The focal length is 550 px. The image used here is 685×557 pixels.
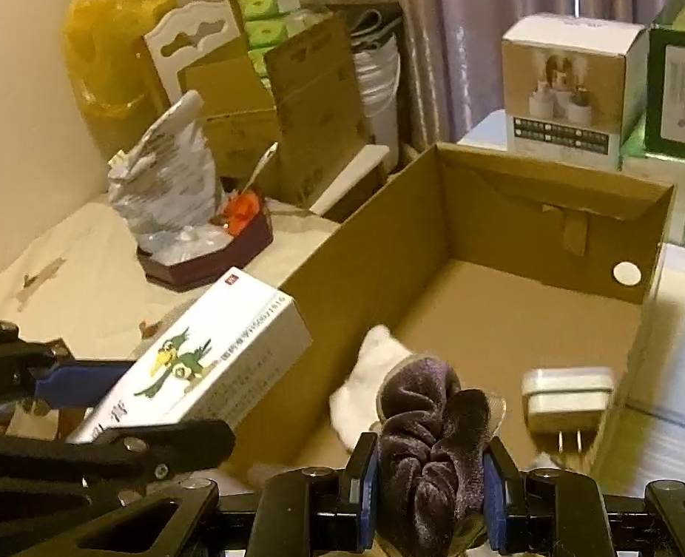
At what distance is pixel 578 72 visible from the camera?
488 millimetres

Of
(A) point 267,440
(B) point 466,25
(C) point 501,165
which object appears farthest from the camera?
(B) point 466,25

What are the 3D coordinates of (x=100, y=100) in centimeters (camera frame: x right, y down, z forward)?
(-70.3, -50.7, 142.2)

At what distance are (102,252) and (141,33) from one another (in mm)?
581

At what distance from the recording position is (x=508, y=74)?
541 mm

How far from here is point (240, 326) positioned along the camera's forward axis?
202 mm

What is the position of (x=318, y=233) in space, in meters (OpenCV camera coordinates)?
(-0.051, -0.093, 1.146)

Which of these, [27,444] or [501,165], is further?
[501,165]

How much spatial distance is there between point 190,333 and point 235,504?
12.3cm

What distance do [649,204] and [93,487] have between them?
402mm

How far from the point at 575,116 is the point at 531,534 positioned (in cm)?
52.5

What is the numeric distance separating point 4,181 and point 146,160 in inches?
24.61

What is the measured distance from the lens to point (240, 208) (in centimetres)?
117.1

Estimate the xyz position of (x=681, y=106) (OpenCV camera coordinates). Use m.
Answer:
(0.296, -0.162, 0.410)

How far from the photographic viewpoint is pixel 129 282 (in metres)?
1.192

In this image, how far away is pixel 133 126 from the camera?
4.818 ft

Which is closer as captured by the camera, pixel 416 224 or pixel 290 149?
pixel 416 224

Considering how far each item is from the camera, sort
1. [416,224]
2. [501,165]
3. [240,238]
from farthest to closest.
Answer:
[240,238] > [416,224] > [501,165]

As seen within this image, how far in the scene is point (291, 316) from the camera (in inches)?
8.14

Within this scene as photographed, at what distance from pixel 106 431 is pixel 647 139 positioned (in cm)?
49.9

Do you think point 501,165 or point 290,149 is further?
point 290,149

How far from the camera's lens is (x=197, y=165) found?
3.872ft

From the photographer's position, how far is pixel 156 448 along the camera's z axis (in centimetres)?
15.9
